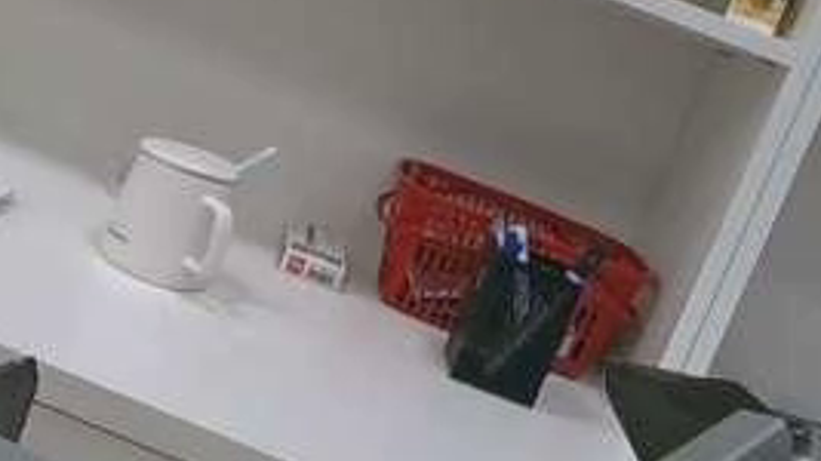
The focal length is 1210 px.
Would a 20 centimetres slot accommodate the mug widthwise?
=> Yes.
